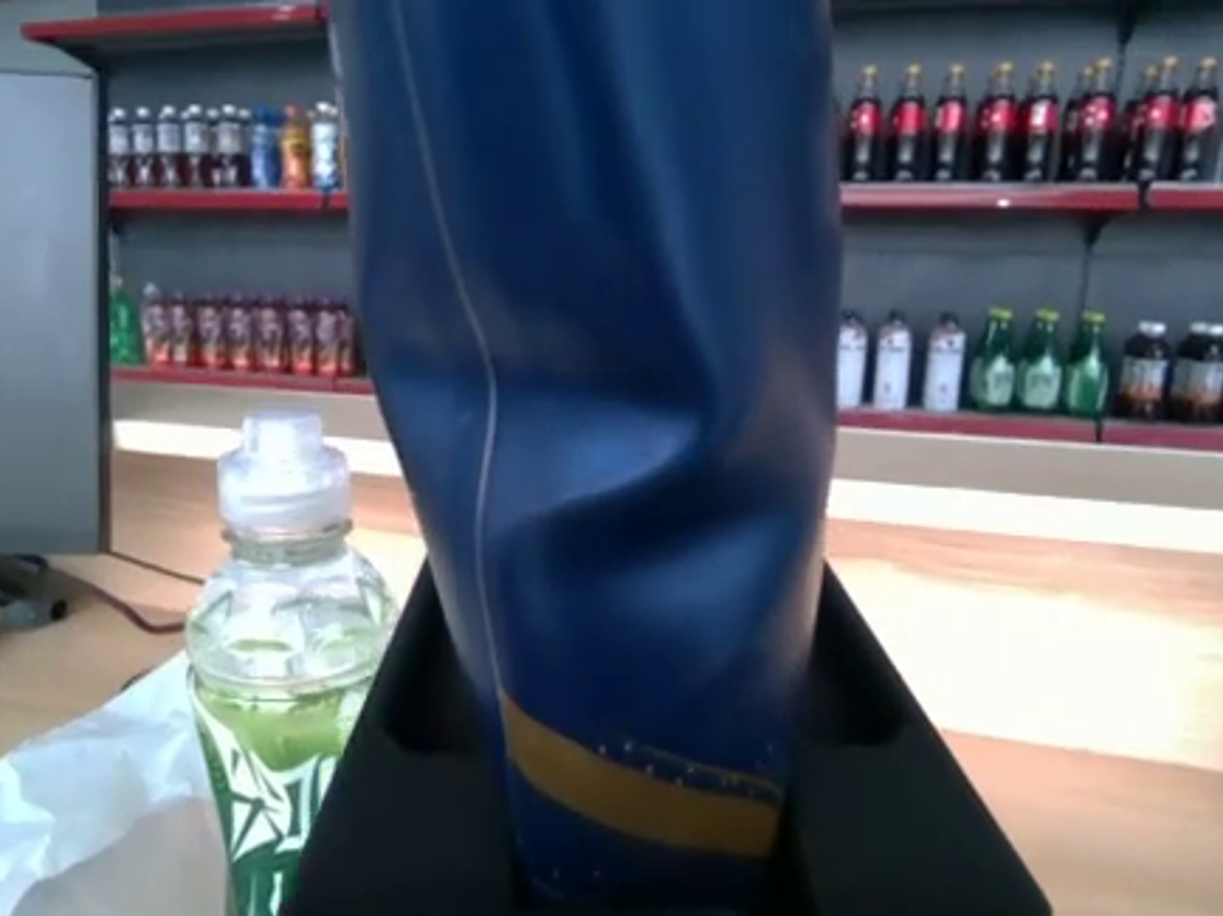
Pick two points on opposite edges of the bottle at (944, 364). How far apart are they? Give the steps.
True size ≈ 19.7 cm
Endpoints: (939, 411), (951, 313)
Size in pixels = √((951 - 939)² + (411 - 313)²) = 99 px
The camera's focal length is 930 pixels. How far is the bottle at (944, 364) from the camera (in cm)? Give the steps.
Distance = focal length × true size / size in pixels = 930 × 19.7 / 99 = 185.1 cm
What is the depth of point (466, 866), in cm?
7.1
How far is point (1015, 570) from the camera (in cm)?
57.0
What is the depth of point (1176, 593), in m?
0.547
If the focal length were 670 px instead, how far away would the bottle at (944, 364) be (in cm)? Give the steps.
Distance = focal length × true size / size in pixels = 670 × 19.7 / 99 = 133.3 cm
